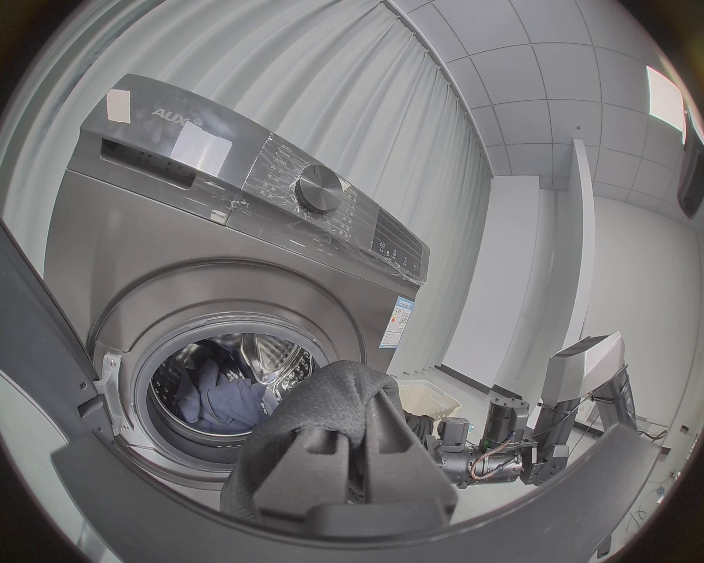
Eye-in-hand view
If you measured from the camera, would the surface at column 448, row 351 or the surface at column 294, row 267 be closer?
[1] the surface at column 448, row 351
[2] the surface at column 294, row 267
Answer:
2
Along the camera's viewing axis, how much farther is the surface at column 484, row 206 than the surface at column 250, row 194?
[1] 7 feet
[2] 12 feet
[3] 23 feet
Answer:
1
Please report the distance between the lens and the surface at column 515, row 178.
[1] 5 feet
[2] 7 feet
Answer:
2
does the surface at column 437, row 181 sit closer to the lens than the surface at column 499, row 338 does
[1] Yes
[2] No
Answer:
1
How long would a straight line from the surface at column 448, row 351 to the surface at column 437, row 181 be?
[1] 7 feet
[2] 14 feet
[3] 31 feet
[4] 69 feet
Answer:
1
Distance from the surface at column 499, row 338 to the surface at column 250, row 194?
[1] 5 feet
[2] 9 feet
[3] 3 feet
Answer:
2
